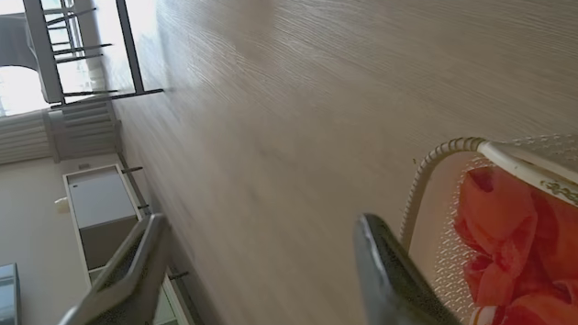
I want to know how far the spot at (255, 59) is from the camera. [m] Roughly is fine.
That's 1.0 meters.
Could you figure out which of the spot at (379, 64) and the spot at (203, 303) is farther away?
That would be the spot at (203, 303).
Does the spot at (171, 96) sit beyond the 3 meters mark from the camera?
No.
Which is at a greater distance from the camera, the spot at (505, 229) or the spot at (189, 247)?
I think the spot at (189, 247).
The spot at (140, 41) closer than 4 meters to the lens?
Yes.
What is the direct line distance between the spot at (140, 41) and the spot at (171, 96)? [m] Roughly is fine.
Roughly 0.4 meters.
